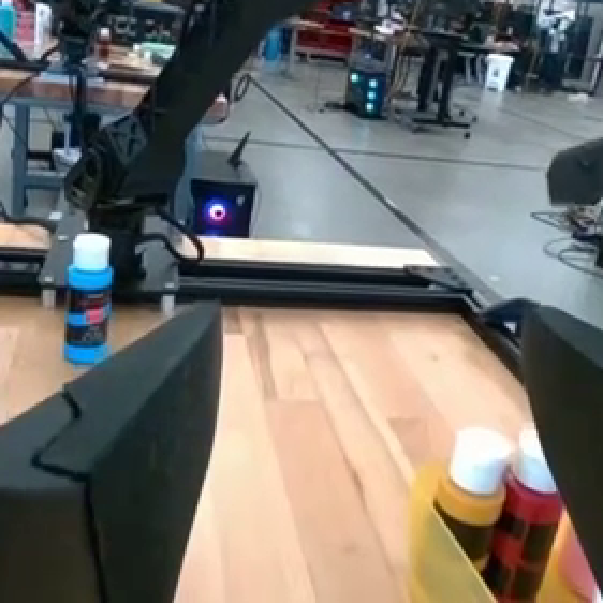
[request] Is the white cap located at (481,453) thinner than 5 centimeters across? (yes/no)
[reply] Yes
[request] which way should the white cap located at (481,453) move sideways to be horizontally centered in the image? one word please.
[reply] Left
